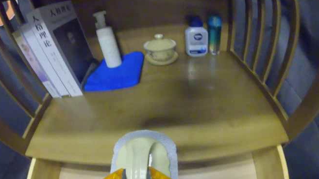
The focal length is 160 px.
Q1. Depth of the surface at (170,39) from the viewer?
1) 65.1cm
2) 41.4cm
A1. 2)

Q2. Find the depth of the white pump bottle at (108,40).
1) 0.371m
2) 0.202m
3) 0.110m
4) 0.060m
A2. 1)

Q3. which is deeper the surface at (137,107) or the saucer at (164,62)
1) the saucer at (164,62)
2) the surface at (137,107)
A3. 1)

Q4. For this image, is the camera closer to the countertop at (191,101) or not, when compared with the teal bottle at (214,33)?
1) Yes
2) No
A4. 1)

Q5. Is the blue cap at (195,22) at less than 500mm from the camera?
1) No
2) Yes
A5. 2)

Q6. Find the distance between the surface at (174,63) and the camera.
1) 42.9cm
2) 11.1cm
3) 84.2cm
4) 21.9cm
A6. 1)

